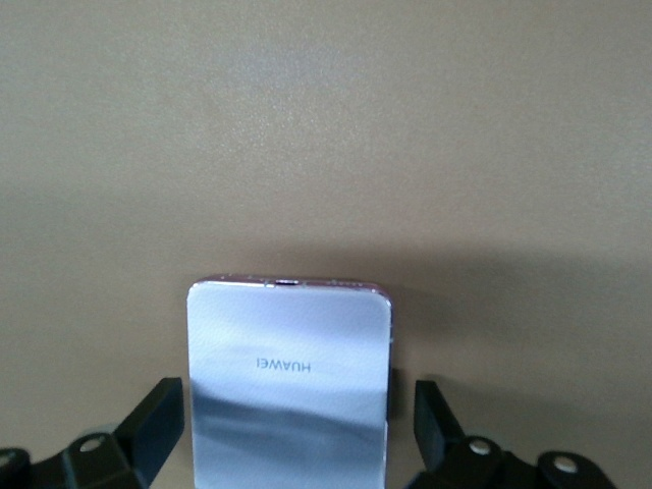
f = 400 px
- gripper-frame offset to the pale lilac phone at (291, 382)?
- left by 0.3 centimeters, up by 1.3 centimeters and back by 2.1 centimeters
